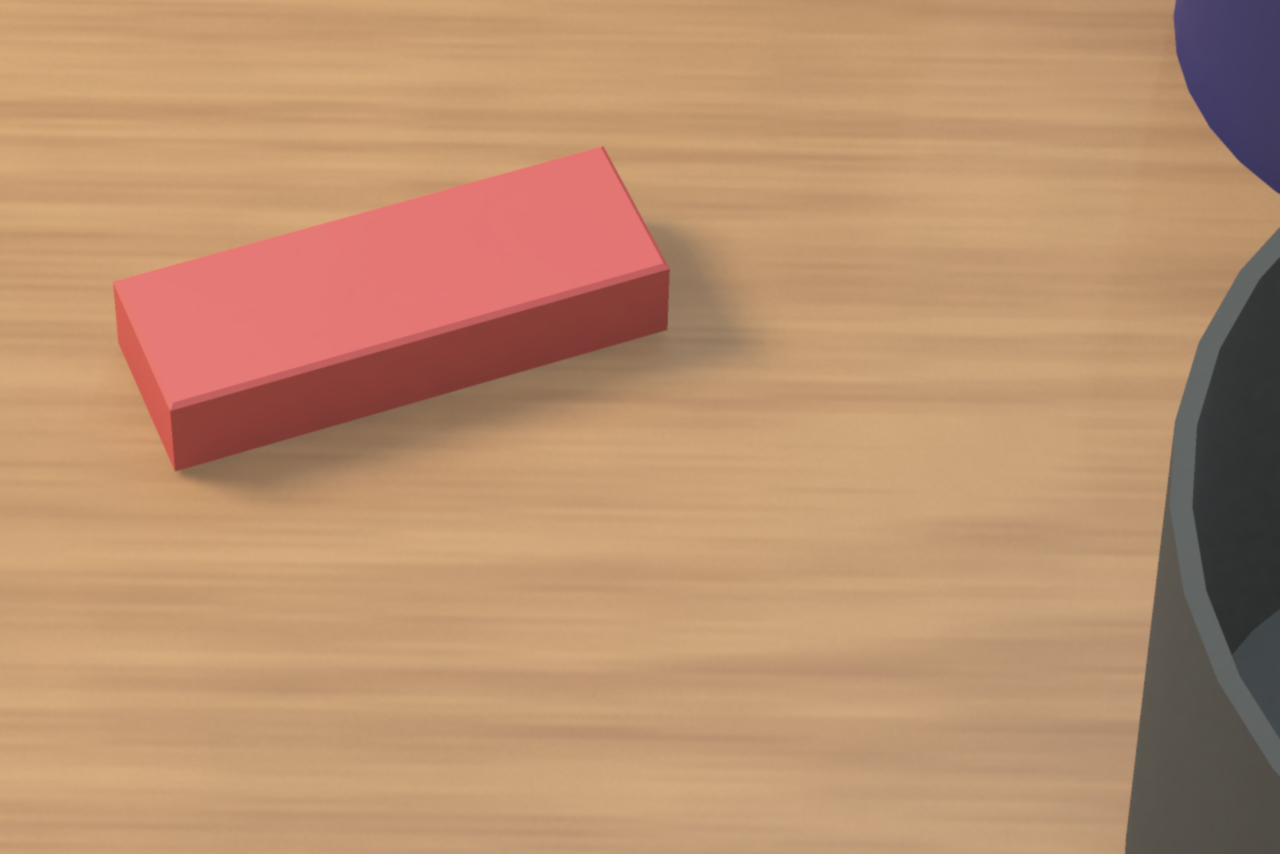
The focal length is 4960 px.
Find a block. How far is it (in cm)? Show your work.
Location: (390, 307)
Endpoints: (134, 379), (649, 231)
Size in pixels = sqrt((649 - 134)^2 + (379 - 231)^2) = 536 px
Physical size ≈ 8.5 cm
Depth = focal length * physical size / size in pixels = 4960 * 8.5 / 536 = 78.7 cm
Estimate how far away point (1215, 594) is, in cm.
73.4
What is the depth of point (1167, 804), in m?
0.677
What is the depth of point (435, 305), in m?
0.782
